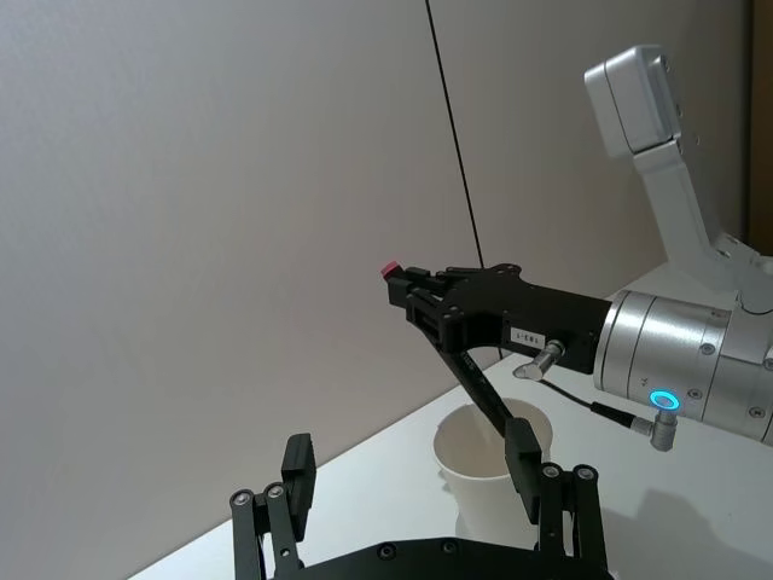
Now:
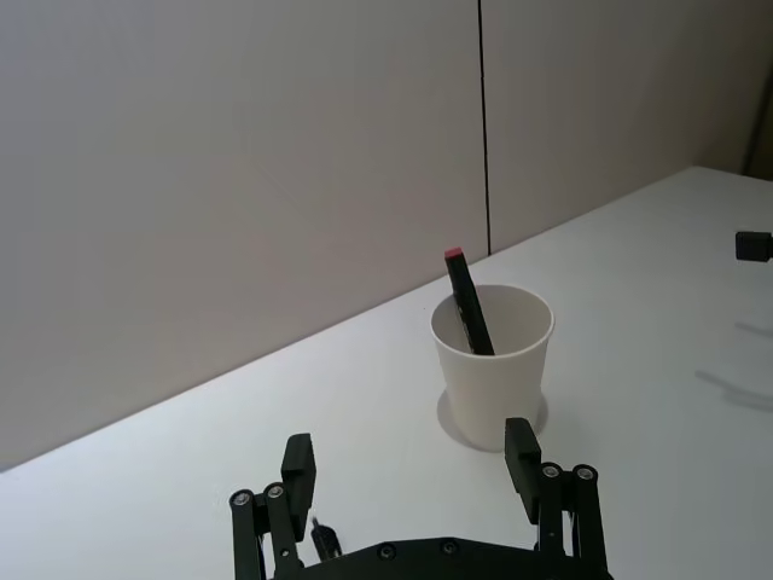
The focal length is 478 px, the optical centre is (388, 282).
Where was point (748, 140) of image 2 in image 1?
[736, 209]
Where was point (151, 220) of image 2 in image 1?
[169, 350]
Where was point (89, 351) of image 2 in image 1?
[112, 481]
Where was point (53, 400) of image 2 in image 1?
[76, 536]
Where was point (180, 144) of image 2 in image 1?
[194, 279]
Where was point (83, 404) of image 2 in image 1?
[105, 537]
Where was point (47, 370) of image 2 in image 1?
[71, 505]
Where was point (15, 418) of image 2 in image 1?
[37, 559]
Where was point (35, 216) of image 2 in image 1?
[65, 358]
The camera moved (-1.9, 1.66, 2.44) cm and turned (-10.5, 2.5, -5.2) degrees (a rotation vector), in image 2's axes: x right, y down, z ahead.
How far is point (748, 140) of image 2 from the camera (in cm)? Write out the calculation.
In image 1: (736, 209)
Lens distortion: small
Without the rotation = (736, 209) rotated by (10.5, -2.5, 5.2) degrees = (727, 152)
Shift in x = 727 - 748 = -21 px
Pixels from centre = 727 - 388 = 339 px
Depth = (focal length * move right - pixels from centre * move ahead) / shift = (478 * (-1.9) - 339 * 2.44) / (-21) = (-908.2 - 827.16) / (-21) = -1735.36 / (-21) = 82.6 cm
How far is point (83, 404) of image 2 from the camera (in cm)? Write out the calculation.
In image 1: (105, 537)
Lens distortion: small
Without the rotation = (105, 537) rotated by (10.5, -2.5, 5.2) degrees = (80, 413)
Shift in y = 413 - 404 = 9 px, too small to triangulate
Depth ~ 43.1 cm
